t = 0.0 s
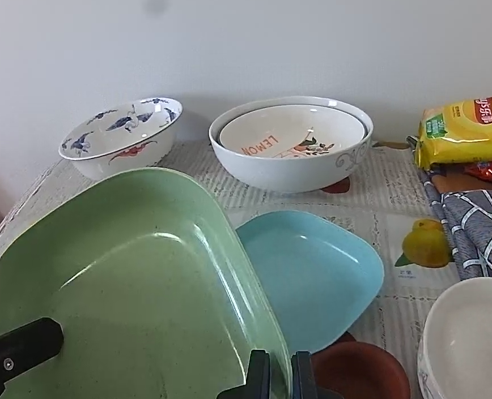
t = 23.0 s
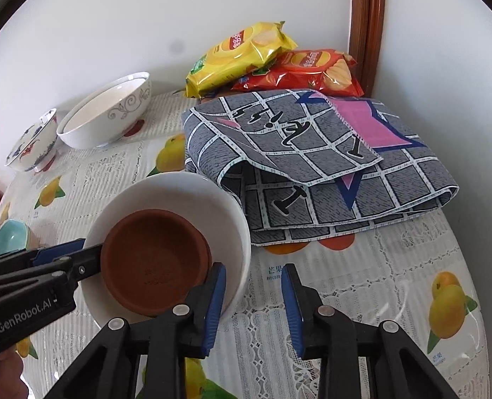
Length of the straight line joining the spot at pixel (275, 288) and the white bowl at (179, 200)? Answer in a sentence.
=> The actual distance between the spot at pixel (275, 288) and the white bowl at (179, 200) is close to 9.8 cm.
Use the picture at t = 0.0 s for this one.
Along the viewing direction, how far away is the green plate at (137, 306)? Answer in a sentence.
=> The distance between the lens and the green plate at (137, 306) is 15.1 cm.
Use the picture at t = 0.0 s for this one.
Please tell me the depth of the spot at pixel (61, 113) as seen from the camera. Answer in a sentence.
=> The estimated depth of the spot at pixel (61, 113) from the camera is 57.3 cm.
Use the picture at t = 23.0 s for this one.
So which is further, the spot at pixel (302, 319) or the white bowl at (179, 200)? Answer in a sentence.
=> Between the spot at pixel (302, 319) and the white bowl at (179, 200), the greater distance from the camera belongs to the white bowl at (179, 200).
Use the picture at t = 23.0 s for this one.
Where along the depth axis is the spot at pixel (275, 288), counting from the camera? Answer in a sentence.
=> The z-distance from the camera to the spot at pixel (275, 288) is 15.4 cm.
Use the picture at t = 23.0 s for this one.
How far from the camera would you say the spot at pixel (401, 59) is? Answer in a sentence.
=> Along the camera's viewing axis, the spot at pixel (401, 59) is 27.7 cm out.
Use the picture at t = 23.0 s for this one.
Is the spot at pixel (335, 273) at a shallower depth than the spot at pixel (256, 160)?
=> No
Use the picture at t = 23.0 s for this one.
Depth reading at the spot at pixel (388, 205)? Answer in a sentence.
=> Looking through the camera, the spot at pixel (388, 205) is about 15.8 cm away.
